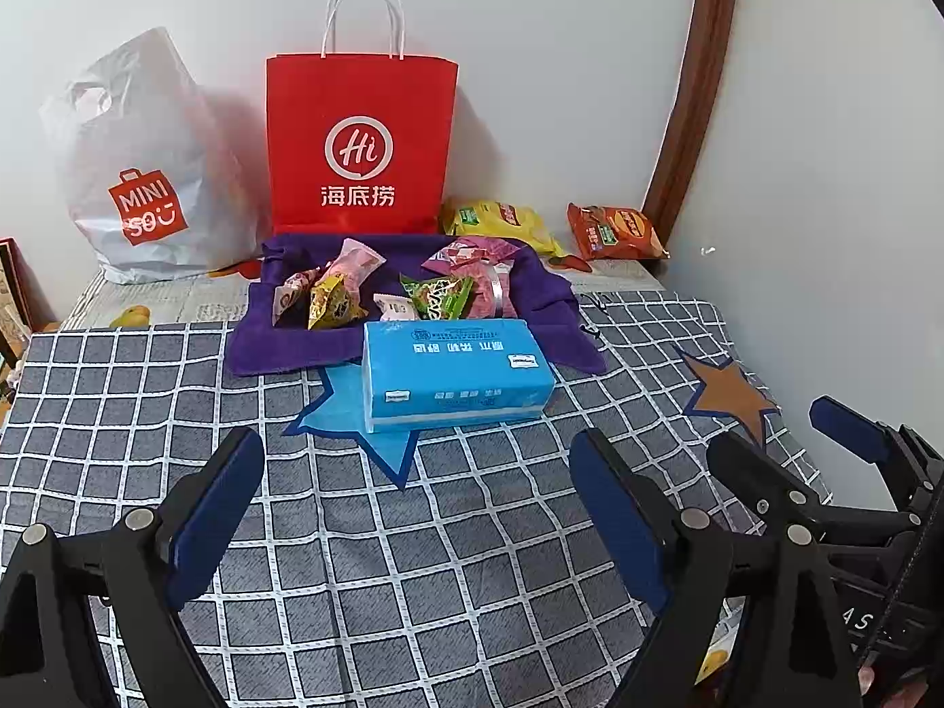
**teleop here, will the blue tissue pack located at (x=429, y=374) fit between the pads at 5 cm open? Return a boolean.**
False

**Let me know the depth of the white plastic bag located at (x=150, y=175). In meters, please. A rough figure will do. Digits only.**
0.39

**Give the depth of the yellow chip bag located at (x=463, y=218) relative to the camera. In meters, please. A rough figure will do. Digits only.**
0.60

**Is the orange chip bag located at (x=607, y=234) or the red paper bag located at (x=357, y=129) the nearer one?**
red paper bag

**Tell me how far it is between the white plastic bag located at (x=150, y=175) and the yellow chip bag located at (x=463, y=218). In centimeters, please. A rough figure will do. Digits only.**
43

